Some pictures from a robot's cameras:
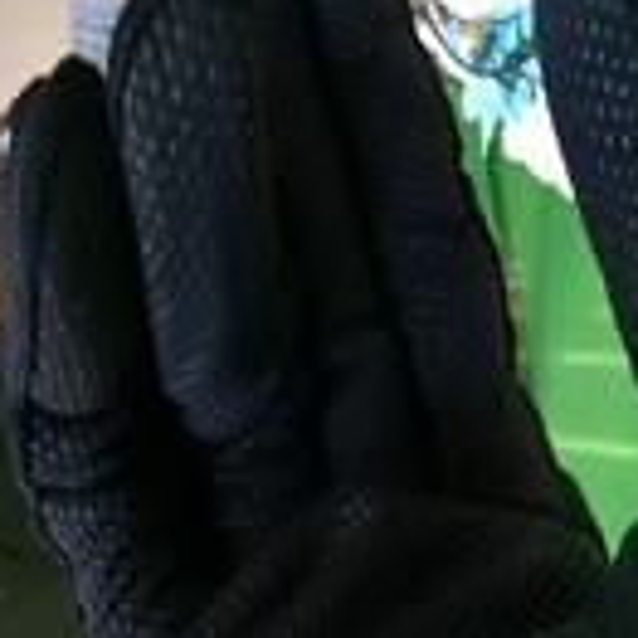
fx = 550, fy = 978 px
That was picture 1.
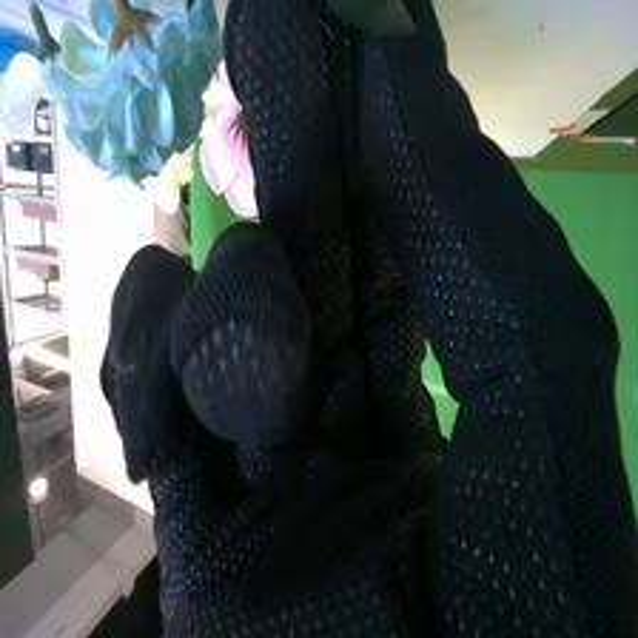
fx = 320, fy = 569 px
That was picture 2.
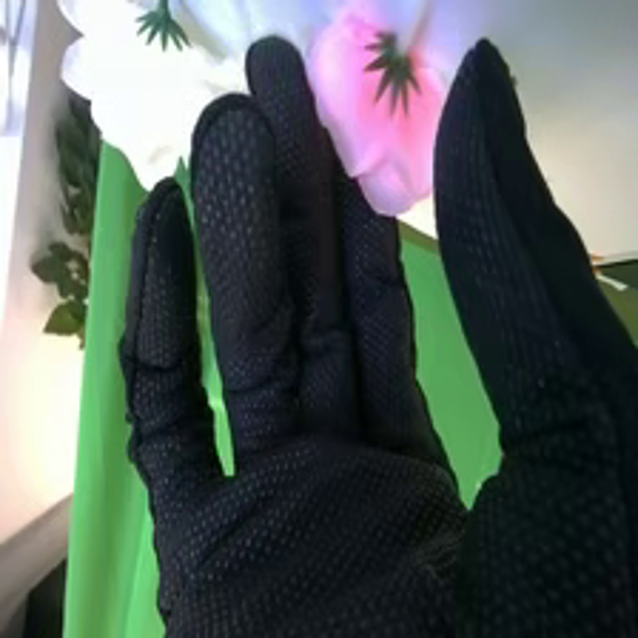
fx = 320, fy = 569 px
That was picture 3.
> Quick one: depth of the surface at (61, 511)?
about 91.1 inches
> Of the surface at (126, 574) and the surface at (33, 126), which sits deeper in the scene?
the surface at (33, 126)
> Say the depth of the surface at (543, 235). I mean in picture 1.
about 33.3 inches
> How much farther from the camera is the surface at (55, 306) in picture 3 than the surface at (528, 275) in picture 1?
45.1 inches
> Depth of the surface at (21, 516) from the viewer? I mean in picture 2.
about 23.3 inches
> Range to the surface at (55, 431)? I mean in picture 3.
about 84.8 inches
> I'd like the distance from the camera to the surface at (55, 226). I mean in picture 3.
about 75.9 inches
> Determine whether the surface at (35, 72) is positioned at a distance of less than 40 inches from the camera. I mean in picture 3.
no
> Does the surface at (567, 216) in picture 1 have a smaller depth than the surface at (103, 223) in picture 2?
yes
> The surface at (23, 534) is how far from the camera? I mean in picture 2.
about 23.6 inches
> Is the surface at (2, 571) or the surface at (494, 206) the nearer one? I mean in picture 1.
the surface at (2, 571)
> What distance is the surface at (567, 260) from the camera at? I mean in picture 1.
about 32.4 inches
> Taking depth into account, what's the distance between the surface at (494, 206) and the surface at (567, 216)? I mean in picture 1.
about 4.6 inches
